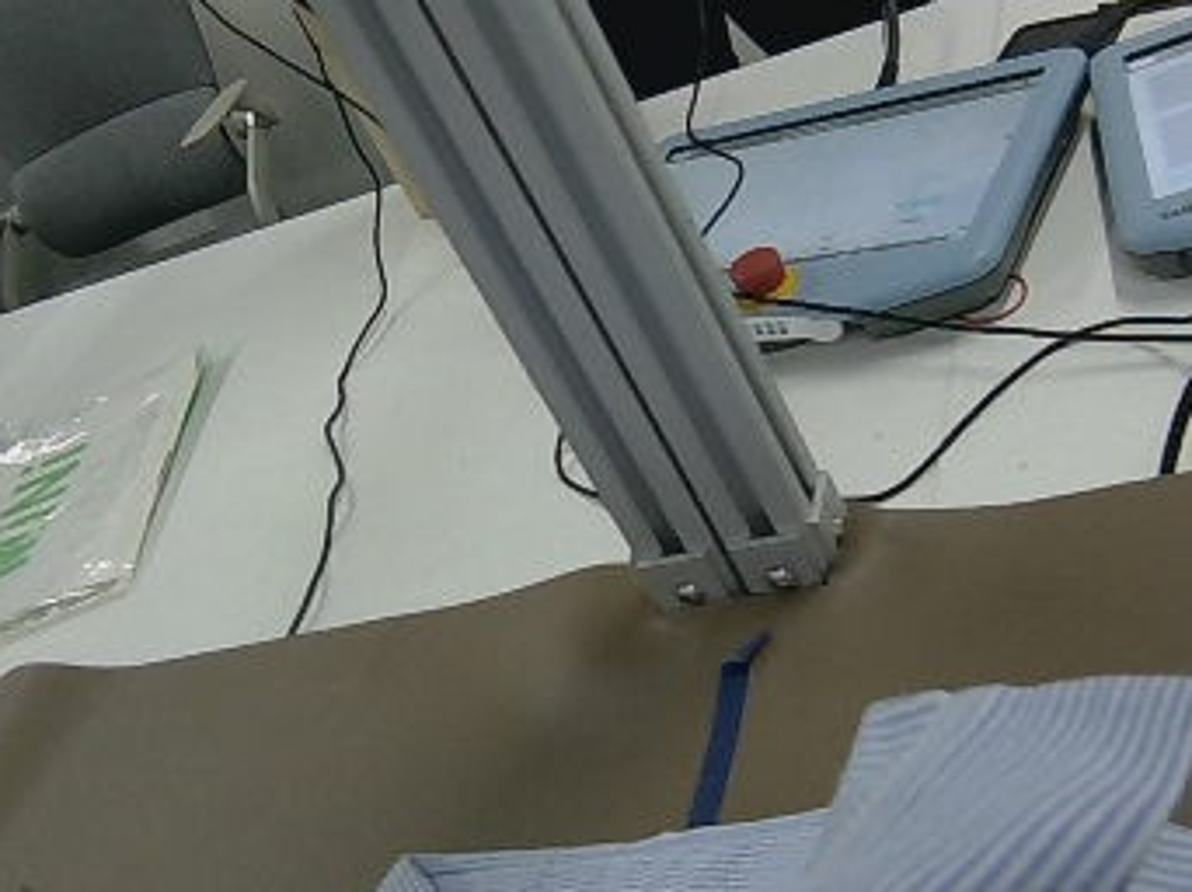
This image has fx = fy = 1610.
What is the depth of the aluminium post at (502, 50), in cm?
44.2
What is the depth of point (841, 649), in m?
0.49
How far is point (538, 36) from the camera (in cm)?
42.1
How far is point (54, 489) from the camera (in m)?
1.15
